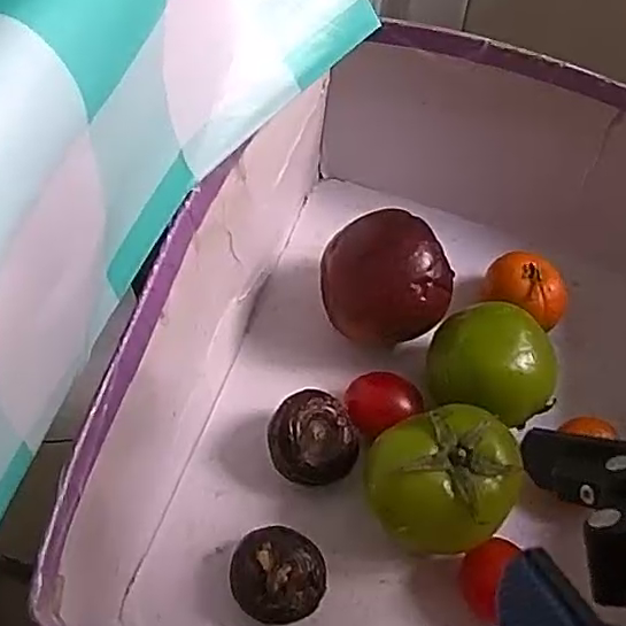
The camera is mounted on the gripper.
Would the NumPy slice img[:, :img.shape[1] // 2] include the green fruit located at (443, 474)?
no
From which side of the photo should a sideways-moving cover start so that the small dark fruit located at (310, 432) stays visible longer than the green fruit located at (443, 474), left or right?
right
